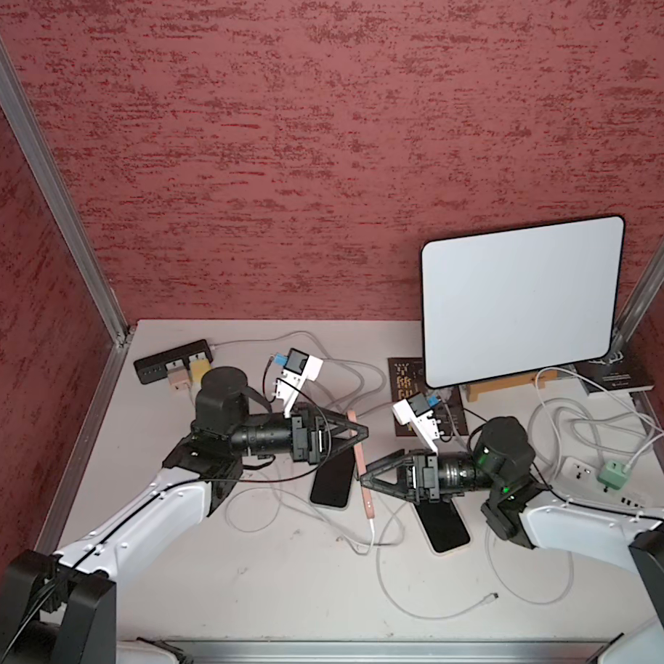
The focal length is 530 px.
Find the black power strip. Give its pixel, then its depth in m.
(152, 368), 1.115 m
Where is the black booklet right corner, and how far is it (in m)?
(619, 373), 1.142 m
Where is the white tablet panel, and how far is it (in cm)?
(523, 300), 105.9 cm
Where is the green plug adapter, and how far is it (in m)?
(613, 474), 0.922 m
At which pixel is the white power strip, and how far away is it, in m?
(573, 475), 0.966 m
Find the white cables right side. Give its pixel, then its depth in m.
(569, 404), 1.112 m
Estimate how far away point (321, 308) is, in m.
1.228
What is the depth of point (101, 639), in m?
0.429
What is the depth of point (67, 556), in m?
0.460
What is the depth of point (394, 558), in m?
0.895
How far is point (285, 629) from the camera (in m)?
0.826
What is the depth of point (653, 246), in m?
1.096
